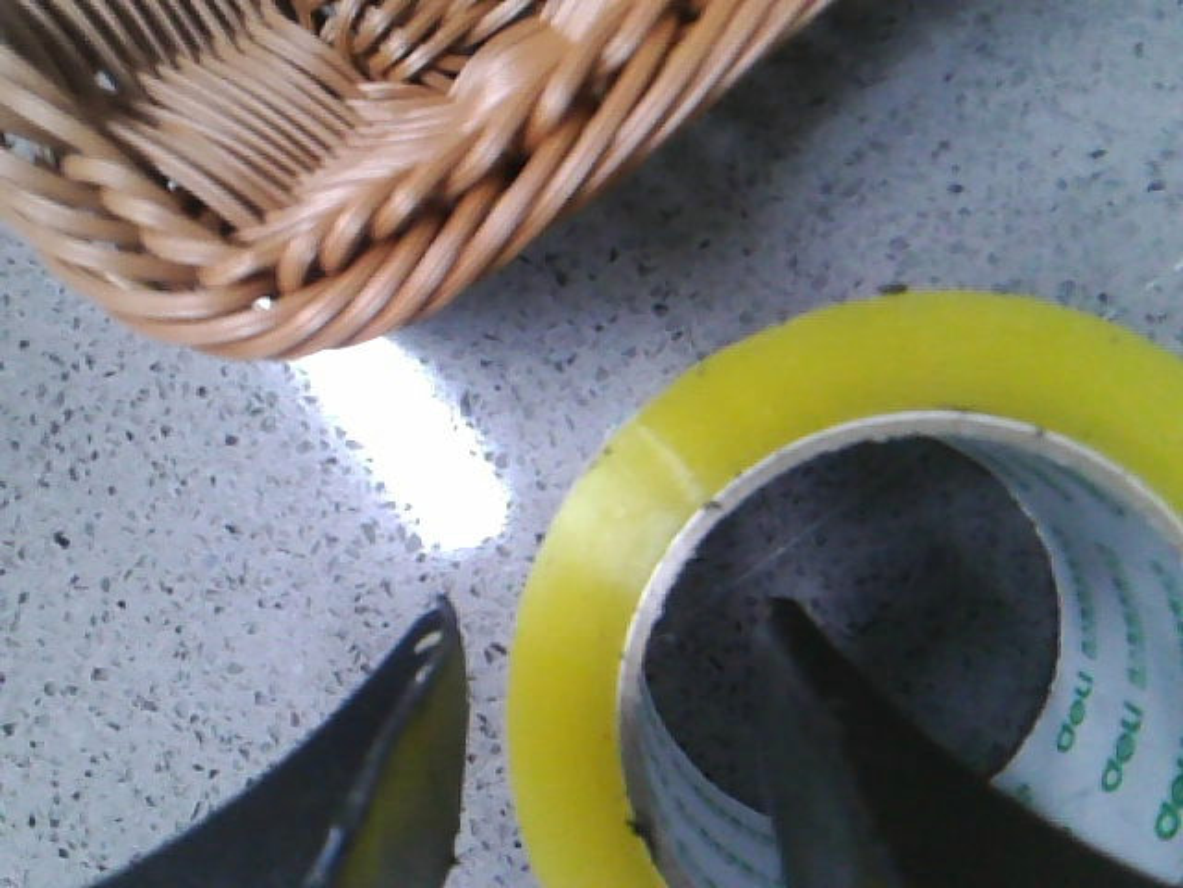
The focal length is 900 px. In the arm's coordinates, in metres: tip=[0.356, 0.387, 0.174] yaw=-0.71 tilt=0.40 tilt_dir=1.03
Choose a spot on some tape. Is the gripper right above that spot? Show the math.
Tape: at (1041, 389)
Spot straight below the gripper: (603, 670)
Gap right in the picture ≈ 0.053 m
Gap up in the picture ≈ 0.034 m
Picture right, in the arm's axes = (cos(yaw), sin(yaw)) = (cos(-0.71), sin(-0.71)) = (0.758, -0.652)
Picture up, in the arm's axes = (-sin(yaw), cos(yaw)) = (0.652, 0.758)
Move = gap right × picture right + gap up × picture up = 0.053 × (0.758, -0.652) + 0.034 × (0.652, 0.758) = (0.062, -0.009) m
Target = tip + move = (0.356, 0.387) + (0.062, -0.009) = (0.418, 0.378) m
Distance to move = √(0.062² + (-0.009)²) = 0.063 m
Lined up (within 0.02 m)? 0.063 ≥ 0.02, so no
